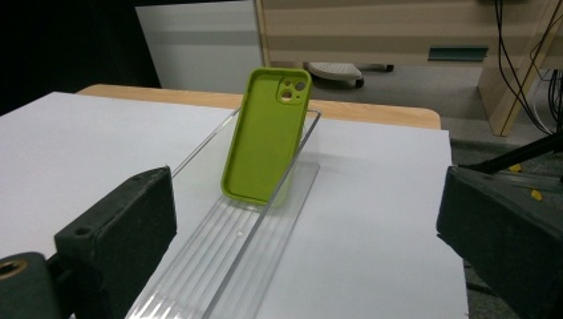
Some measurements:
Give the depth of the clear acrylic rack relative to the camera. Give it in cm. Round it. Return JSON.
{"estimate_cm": 26}
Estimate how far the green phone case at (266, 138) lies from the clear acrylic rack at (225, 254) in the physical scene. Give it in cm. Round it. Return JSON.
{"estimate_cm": 13}
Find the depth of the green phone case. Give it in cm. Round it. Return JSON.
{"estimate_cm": 32}
